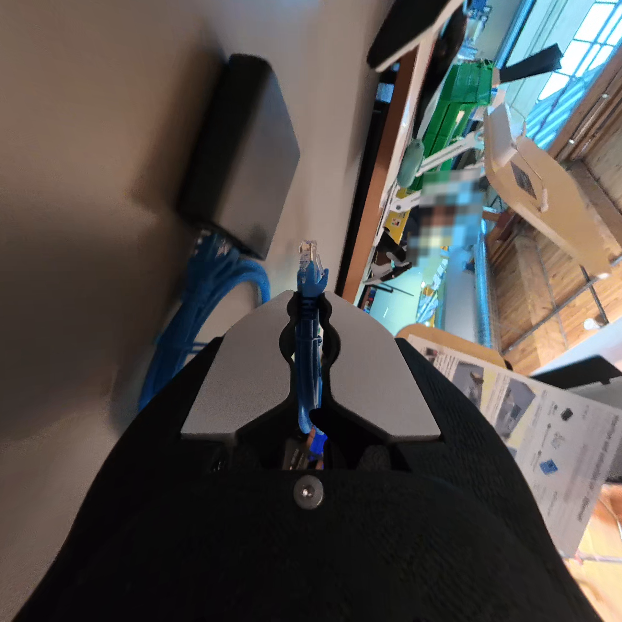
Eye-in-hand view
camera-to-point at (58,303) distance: 69 mm
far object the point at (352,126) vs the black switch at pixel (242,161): the point at (352,126)
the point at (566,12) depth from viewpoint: 4095 mm
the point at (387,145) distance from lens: 356 mm
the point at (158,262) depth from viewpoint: 96 mm
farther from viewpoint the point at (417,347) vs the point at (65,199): the point at (417,347)
